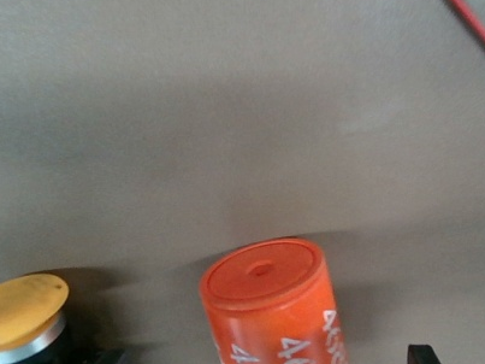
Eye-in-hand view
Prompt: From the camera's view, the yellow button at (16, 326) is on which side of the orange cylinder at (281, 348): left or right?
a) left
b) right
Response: a) left

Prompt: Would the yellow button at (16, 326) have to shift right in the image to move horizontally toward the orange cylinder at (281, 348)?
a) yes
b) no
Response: a) yes

